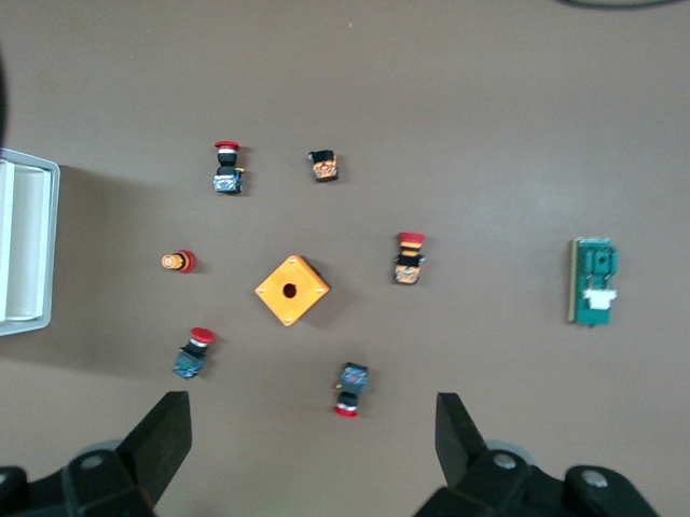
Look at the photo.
- How far from the surface at (543,392) is the surface at (65,208)? Tell me briefly.
- The surface at (65,208) and the surface at (543,392) sit about 84.6 cm from each other.
- how far between the surface at (145,334) and the surface at (336,436)
Tell me briefly.
- Between the surface at (145,334) and the surface at (336,436), the distance is 36.5 cm.
- What's the z-distance of the surface at (336,436) from the camera? Tell me briefly.
- The surface at (336,436) sits 66.3 cm from the camera.
- The surface at (65,208) is how far from the camera? Tell me briefly.
- From the viewpoint of this photo, the surface at (65,208) is 72.6 cm away.
